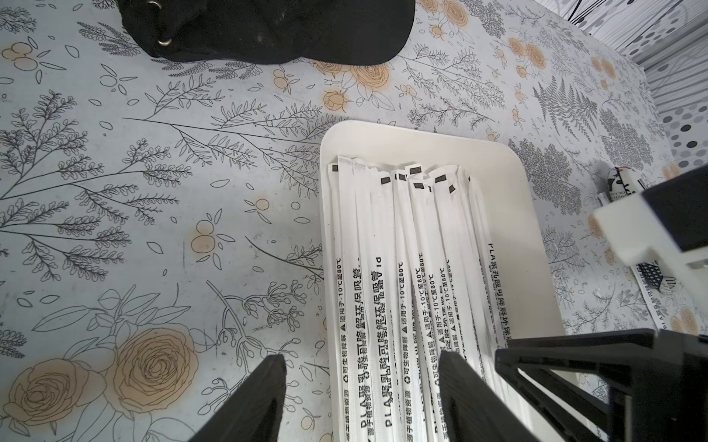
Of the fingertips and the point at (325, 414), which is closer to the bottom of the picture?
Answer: the point at (325, 414)
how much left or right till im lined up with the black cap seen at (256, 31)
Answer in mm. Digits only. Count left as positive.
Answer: +72
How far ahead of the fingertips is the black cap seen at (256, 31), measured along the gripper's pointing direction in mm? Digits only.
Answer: 155
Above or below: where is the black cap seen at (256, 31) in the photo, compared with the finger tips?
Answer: above
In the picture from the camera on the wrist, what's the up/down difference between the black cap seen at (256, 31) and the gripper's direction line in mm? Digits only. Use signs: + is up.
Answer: +122
